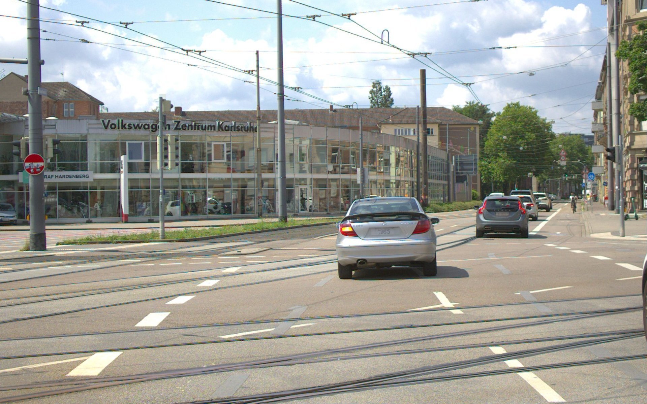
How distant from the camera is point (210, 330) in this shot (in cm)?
1241

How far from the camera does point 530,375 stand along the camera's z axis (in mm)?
9110

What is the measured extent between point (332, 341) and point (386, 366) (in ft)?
6.00

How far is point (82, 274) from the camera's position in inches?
874

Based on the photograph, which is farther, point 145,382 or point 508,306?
point 508,306

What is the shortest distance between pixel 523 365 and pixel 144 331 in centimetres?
458

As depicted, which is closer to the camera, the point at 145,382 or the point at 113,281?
the point at 145,382

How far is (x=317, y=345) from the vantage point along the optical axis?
36.1 ft

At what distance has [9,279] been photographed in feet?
68.9

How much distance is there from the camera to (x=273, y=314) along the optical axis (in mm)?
13957

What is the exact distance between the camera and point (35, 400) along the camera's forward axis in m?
8.43

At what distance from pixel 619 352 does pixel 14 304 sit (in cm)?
883

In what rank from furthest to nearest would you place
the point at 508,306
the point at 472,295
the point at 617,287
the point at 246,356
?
1. the point at 617,287
2. the point at 472,295
3. the point at 508,306
4. the point at 246,356

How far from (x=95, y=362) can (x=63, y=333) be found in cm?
251

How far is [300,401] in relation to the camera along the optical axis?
8035 millimetres

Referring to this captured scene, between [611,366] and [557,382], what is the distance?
101cm

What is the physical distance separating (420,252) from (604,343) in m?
7.78

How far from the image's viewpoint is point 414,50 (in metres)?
33.0

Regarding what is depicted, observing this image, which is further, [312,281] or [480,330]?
[312,281]

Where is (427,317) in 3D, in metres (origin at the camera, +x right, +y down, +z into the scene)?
(1.24, 1.40, 13.57)

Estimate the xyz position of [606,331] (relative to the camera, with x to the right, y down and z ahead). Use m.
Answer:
(2.96, 1.38, 12.01)

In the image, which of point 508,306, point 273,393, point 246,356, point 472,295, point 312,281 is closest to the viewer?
point 273,393

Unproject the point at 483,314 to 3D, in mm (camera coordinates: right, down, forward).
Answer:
(1913, 1376, 13660)
